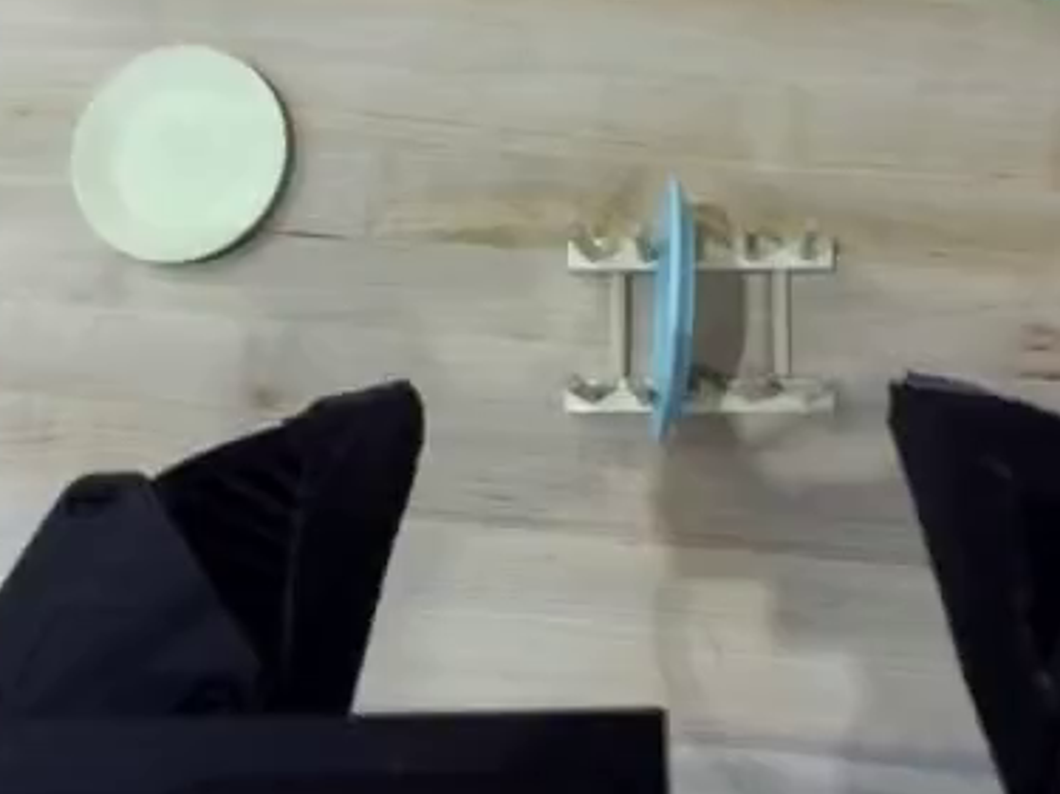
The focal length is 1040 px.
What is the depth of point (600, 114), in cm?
52.1
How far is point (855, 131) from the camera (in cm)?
50.7
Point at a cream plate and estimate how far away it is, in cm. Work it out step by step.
Position in the image: (179, 145)
Opposite edges: (179, 46), (179, 261)
Apparent span = 261 - 46 = 215 px
True span ≈ 11.6 cm
Depth = focal length × true span / apparent span = 1040 × 11.6 / 215 = 56.1 cm
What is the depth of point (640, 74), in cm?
52.2
